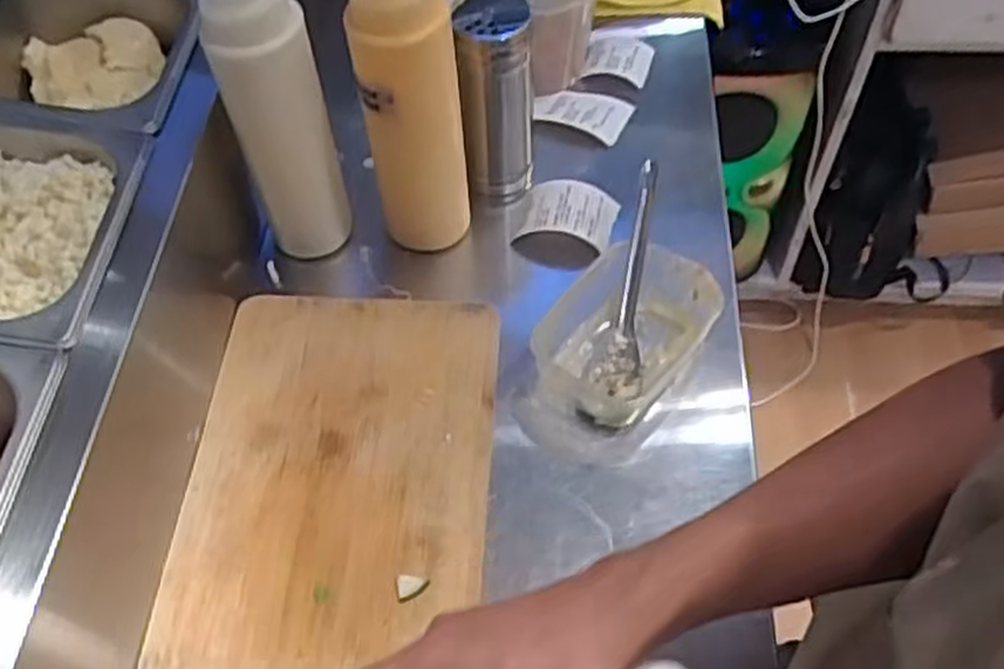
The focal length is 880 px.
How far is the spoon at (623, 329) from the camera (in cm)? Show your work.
Edge pixels: (656, 164), (611, 396)
Physical size across the line of sight ~ 17.0 cm
Apparent size = sqrt((656 - 611)**2 + (396 - 164)**2) = 236 px
Distance = focal length * physical size / apparent size = 880 * 17.0 / 236 = 63.4 cm
